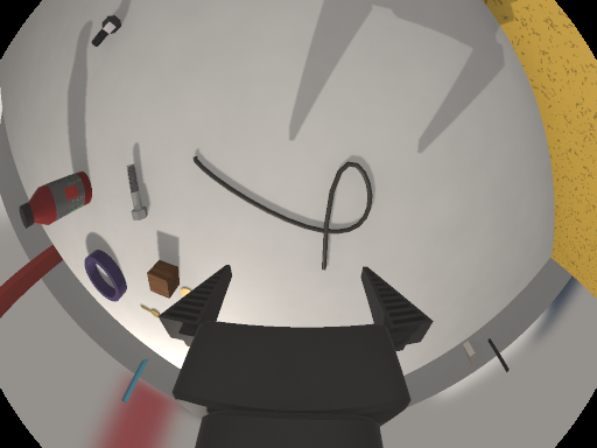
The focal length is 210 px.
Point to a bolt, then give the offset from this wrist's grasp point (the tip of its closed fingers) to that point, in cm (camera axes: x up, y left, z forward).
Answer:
[135,194], offset (7.4, 18.8, 2.8)

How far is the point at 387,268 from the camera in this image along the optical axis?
23.8 centimetres

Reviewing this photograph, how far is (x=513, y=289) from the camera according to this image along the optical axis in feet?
0.868

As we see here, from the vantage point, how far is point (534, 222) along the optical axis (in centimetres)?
20.4

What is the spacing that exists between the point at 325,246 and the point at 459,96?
230mm

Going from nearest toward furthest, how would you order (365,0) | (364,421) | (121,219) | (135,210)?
(364,421)
(365,0)
(135,210)
(121,219)

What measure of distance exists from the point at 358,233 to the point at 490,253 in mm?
233

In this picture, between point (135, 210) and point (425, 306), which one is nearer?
point (135, 210)

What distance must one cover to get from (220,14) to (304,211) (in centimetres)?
23.3

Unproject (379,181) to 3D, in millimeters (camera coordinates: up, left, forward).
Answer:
(42, -81, 197)

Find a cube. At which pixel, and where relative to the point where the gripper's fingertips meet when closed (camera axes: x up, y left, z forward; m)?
(163,279), offset (-0.029, 0.164, 0.052)

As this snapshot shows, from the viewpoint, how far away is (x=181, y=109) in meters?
0.171

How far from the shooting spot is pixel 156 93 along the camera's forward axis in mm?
162

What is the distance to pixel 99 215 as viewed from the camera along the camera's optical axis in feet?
0.726

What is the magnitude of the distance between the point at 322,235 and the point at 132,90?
282 mm

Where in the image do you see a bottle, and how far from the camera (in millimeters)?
[69,200], 162 millimeters

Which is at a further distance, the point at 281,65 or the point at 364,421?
the point at 281,65

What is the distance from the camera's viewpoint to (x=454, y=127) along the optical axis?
16.8 cm

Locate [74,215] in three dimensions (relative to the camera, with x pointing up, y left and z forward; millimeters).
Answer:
(16, 399, 223)

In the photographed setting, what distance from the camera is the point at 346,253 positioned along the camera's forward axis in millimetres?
231
